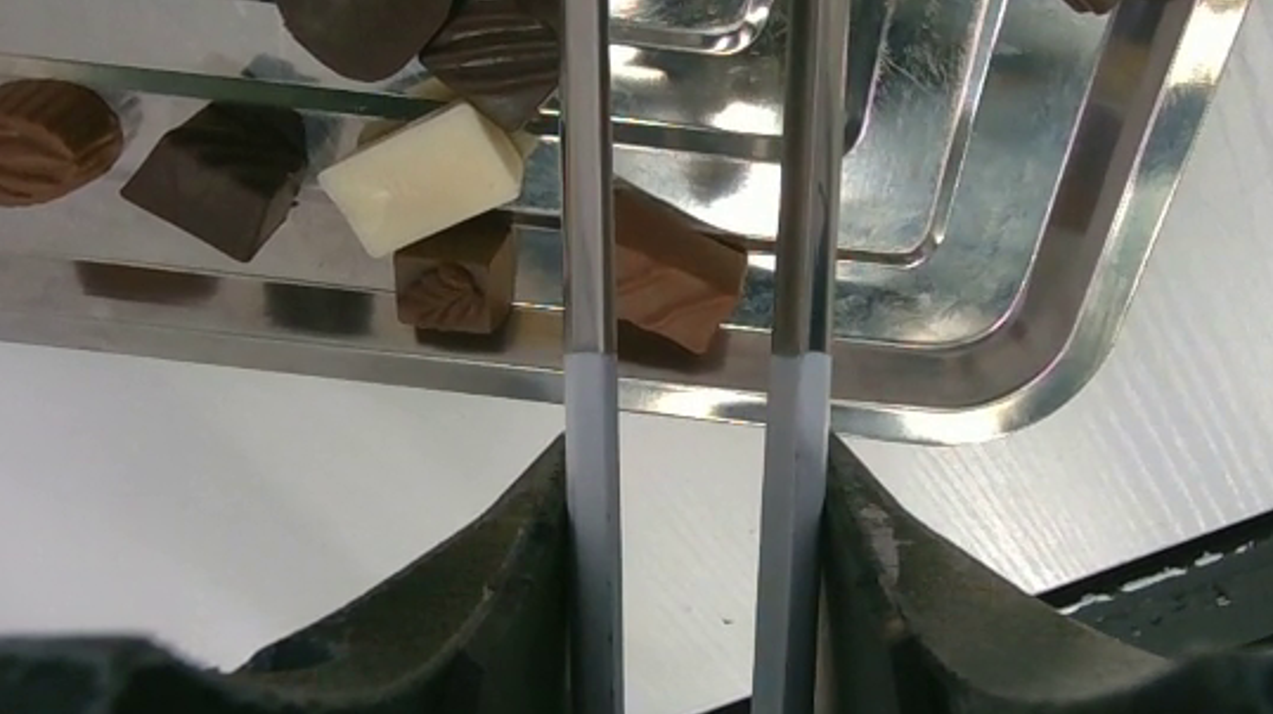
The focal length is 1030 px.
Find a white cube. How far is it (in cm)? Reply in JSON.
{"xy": [434, 176], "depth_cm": 20.0}
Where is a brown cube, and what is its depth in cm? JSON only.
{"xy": [455, 270], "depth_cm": 21.5}
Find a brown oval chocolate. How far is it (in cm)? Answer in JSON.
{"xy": [29, 145], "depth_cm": 20.2}
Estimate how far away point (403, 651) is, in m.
0.072
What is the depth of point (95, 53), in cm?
20.7
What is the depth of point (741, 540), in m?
0.278
